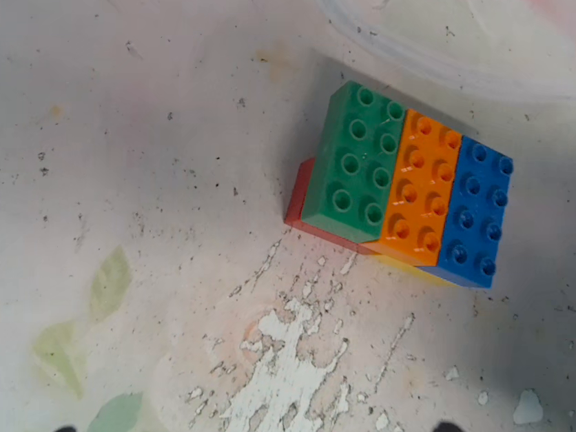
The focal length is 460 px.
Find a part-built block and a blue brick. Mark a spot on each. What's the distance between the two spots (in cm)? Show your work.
Part-built block: at (428, 144), depth ≈ 22.6 cm
Blue brick: at (474, 224), depth ≈ 22.2 cm
Offset across the image ≈ 4.1 cm
Depth offset = 22.6 - 22.2 = 0.4 cm
Straight-line distance = √(offset across the image² + depth offset²) = √(4.1² + 0.4²) = 4.1 cm
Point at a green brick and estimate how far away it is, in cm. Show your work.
Position in the image: (346, 201)
Opposite edges: (317, 153), (392, 170)
Size in the image = √((392 - 317)² + (170 - 153)²) = 77 px
Real size ≈ 3.5 cm
Distance from the camera = focal length · real size / size in the image = 460 · 3.5 / 77 = 20.9 cm
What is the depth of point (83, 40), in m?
0.225
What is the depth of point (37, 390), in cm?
19.6
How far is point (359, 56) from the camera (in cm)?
26.6
